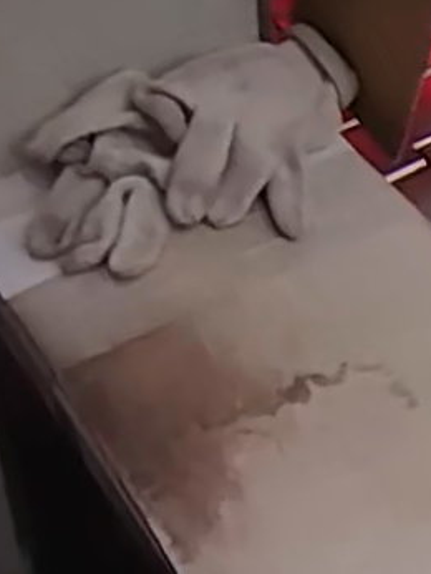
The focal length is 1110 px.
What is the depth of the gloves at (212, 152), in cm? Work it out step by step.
Endpoints: (27, 154), (351, 70)
True span ≈ 21.0 cm
Span in the image = √((351 − 27)² + (154 − 70)²) = 335 px
Distance from the camera = focal length × true span / span in the image = 1110 × 21.0 / 335 = 69.6 cm
